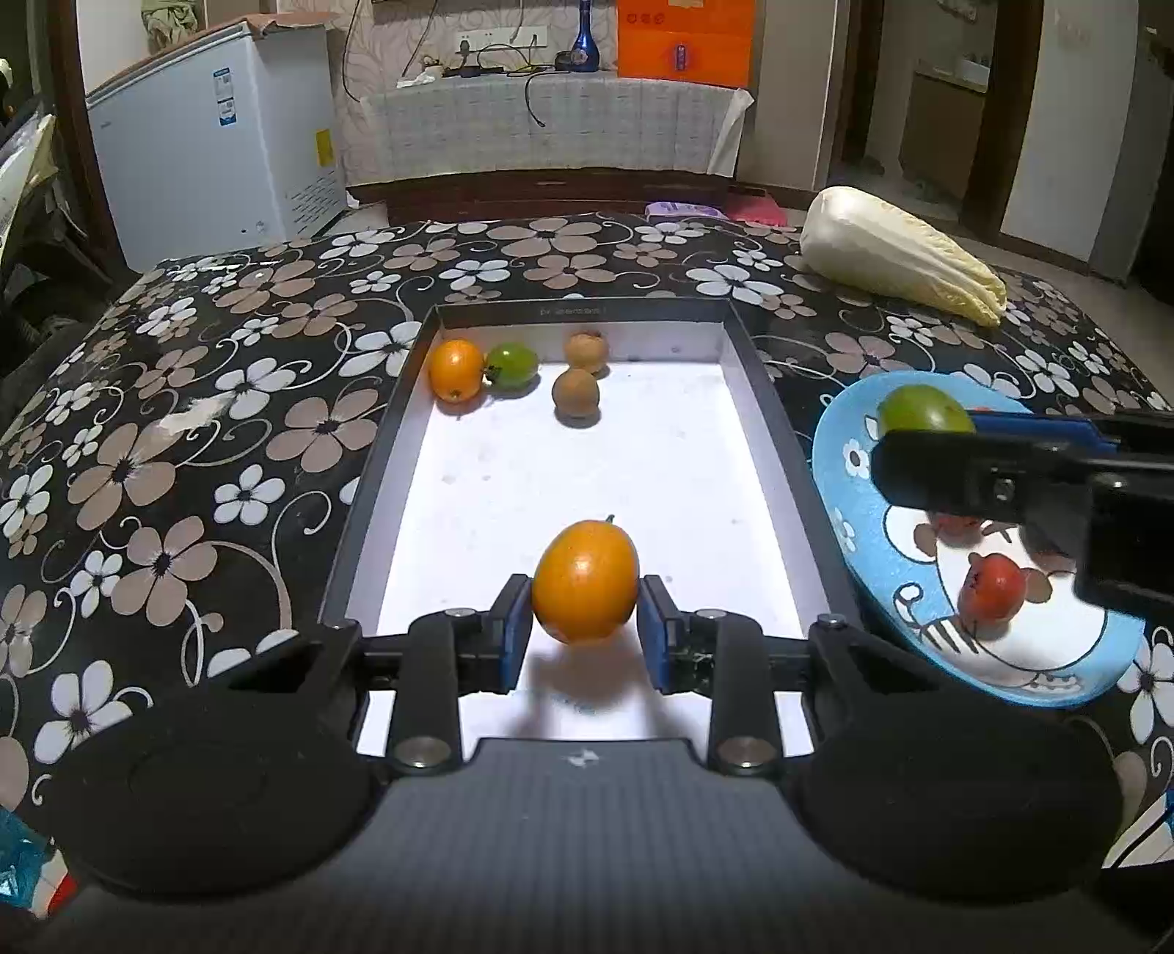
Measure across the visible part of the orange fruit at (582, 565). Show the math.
Actual size ≈ 3.5 cm
Edge pixels: (576, 522), (594, 642)
Size in pixels = √((594 − 576)² + (642 − 522)²) = 121 px
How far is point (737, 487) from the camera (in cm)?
25.4
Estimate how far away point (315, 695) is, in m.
0.068
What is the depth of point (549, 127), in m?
1.485
